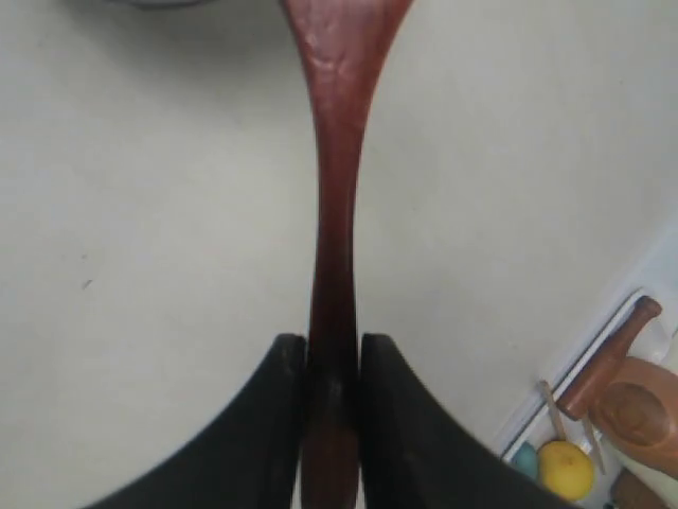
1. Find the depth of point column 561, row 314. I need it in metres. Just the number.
0.491
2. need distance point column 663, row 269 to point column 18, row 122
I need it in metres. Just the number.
0.599
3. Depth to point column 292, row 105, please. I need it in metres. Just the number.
0.249
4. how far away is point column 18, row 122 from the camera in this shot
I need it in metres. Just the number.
0.191
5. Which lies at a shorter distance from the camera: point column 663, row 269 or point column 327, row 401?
point column 327, row 401
